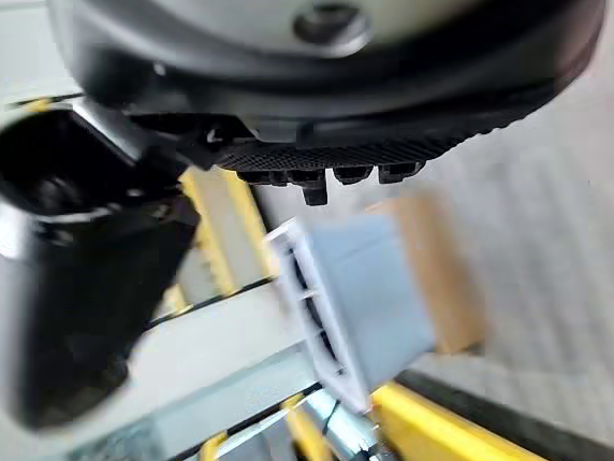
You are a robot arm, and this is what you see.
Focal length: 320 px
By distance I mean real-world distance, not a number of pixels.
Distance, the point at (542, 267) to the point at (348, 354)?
479 millimetres
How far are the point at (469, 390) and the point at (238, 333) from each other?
2003 millimetres
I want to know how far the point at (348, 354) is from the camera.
771 millimetres
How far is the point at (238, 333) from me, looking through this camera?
2701 millimetres
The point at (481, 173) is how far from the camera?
785 millimetres
